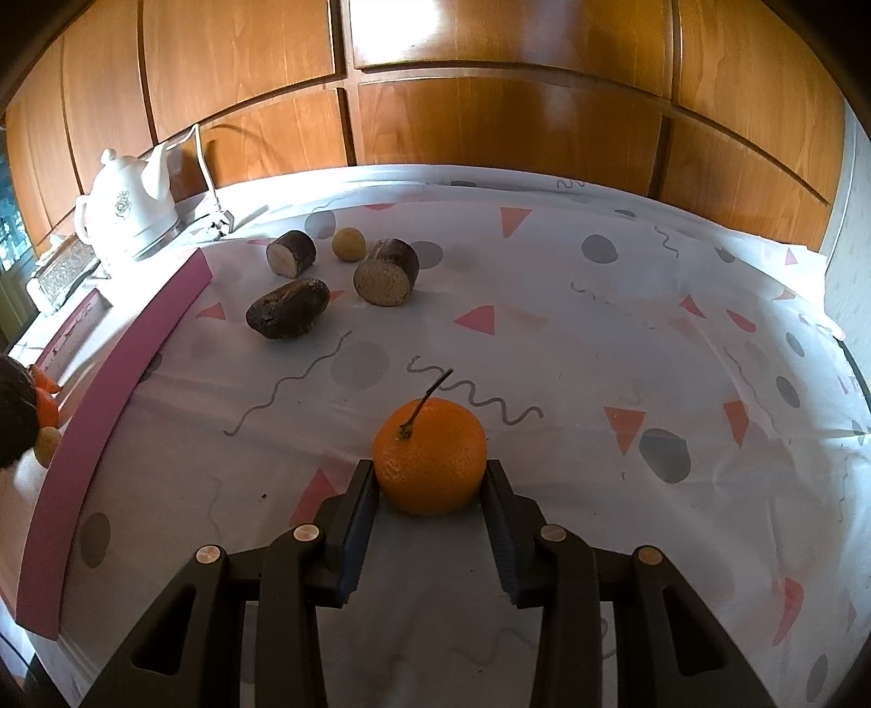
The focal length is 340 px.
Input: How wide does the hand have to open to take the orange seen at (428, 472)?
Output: 3.7 cm
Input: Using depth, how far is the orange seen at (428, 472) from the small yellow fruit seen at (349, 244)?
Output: 19.3 cm
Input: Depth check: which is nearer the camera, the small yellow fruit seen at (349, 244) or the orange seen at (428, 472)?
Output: the orange
